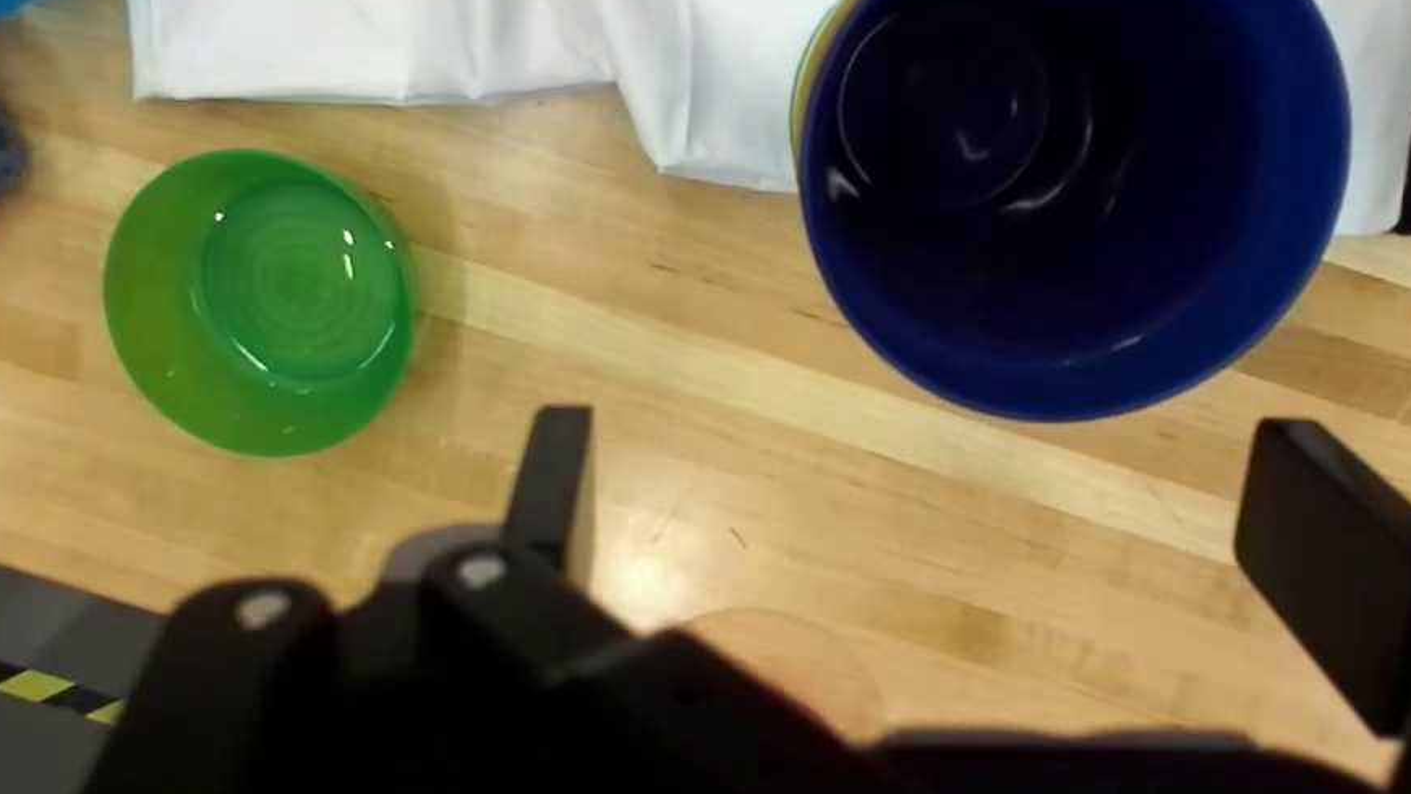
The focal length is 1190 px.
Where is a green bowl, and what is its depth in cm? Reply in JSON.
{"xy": [256, 277], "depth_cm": 49.1}
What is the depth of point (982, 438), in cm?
49.5
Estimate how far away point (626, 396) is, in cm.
49.9
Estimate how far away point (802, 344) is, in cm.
48.8
